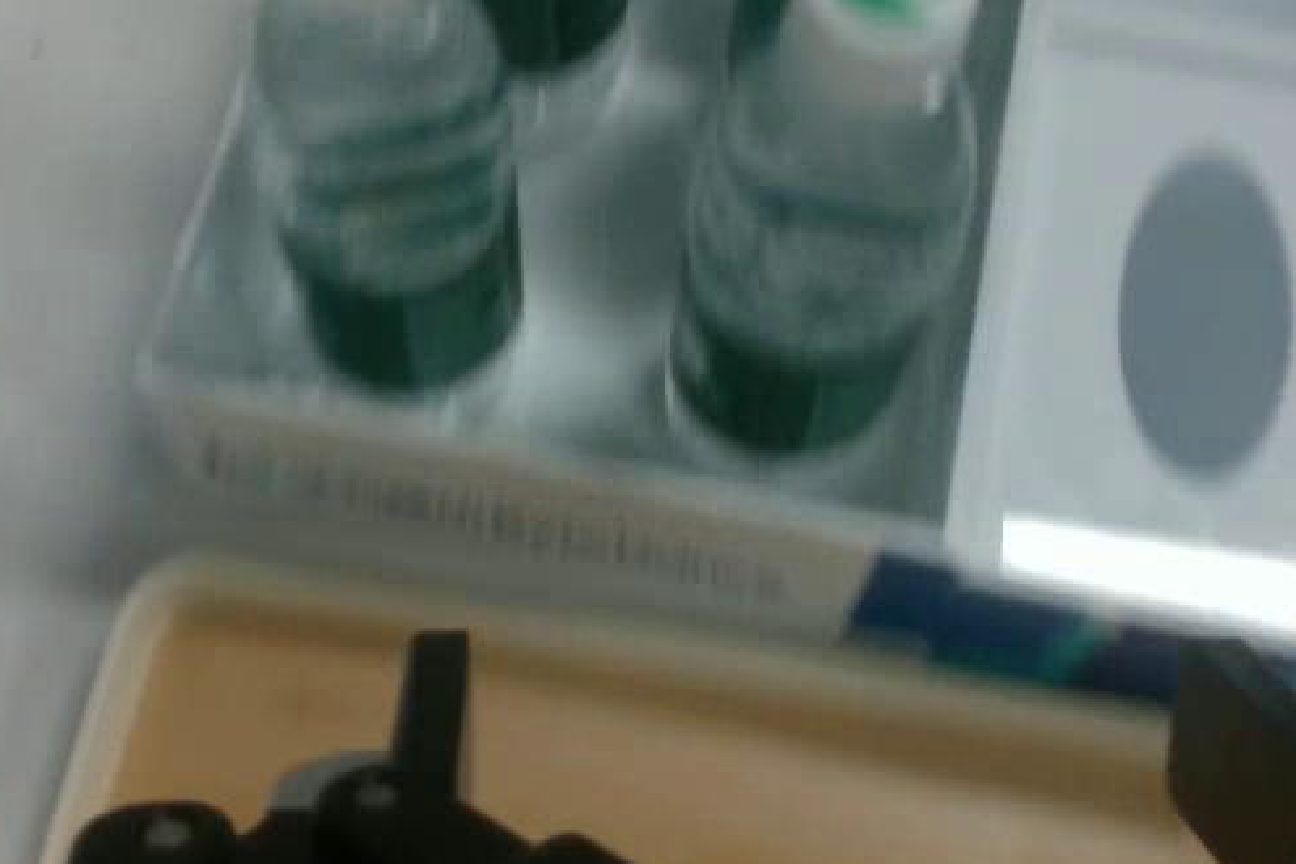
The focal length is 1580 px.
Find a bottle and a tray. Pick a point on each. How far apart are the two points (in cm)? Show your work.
Bottle: pixel (831, 192), depth ≈ 31.0 cm
Tray: pixel (797, 789), depth ≈ 40.7 cm
Offset across the image ≈ 14.1 cm
Depth offset = 40.7 - 31.0 = 9.7 cm
Distance = √(offset across the image² + depth offset²) = √(14.1² + 9.7²) = 17.1 cm
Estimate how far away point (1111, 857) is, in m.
0.400
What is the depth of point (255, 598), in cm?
42.5
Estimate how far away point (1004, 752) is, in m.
0.411
